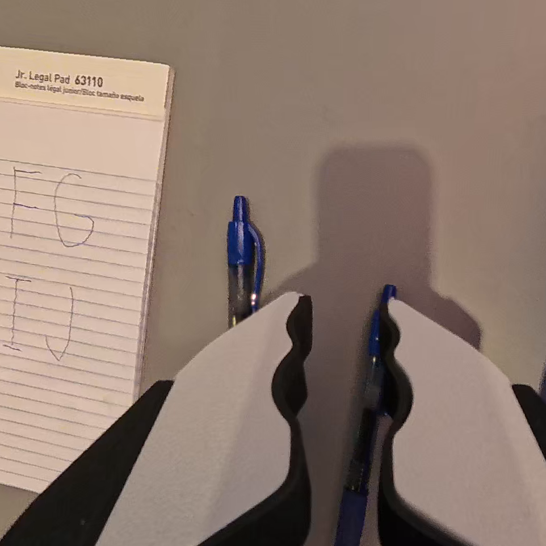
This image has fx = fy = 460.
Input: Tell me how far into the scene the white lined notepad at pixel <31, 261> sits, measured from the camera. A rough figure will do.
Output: 24 cm
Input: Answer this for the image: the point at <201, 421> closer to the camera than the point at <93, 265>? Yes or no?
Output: yes
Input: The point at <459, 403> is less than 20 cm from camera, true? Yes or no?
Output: yes
